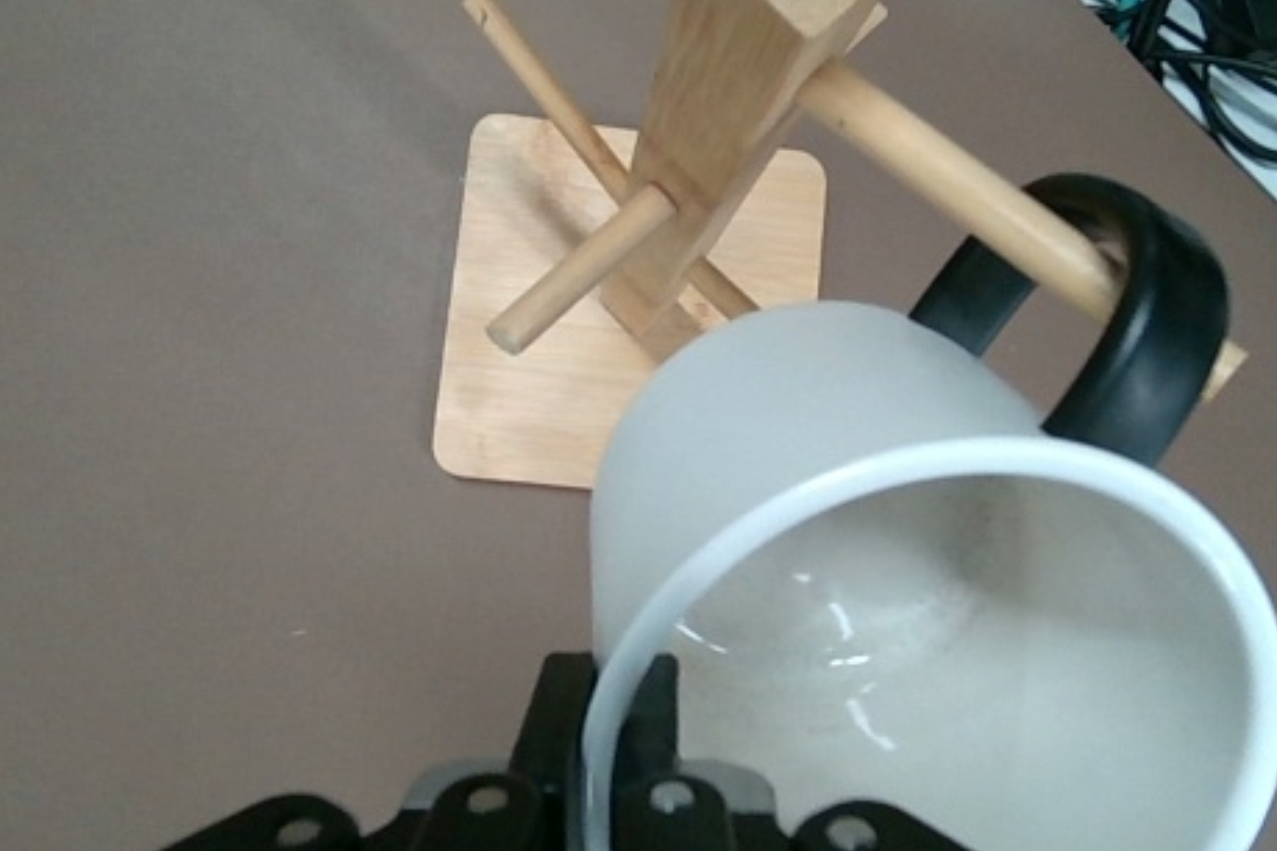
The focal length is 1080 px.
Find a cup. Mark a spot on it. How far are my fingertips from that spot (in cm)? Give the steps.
Where the fingertips would meet: at (606, 756), depth: about 16.4 cm
Cup: at (952, 613), depth: about 21.7 cm
Forward = object depth - fingertip depth = 21.7 - 16.4 = 5.3 cm
Right of the fingertips: about 6.7 cm
Down from the fingertips: about -0.9 cm
Straight-line distance = sqrt(forward^2 + right^2 + down^2) = sqrt(5.3^2 + 6.7^2 + (-0.9)^2) = 8.6 cm
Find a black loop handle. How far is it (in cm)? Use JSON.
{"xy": [1130, 399], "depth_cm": 13.9}
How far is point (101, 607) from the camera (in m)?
0.443
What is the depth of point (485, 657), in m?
0.458
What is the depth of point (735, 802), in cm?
12.7
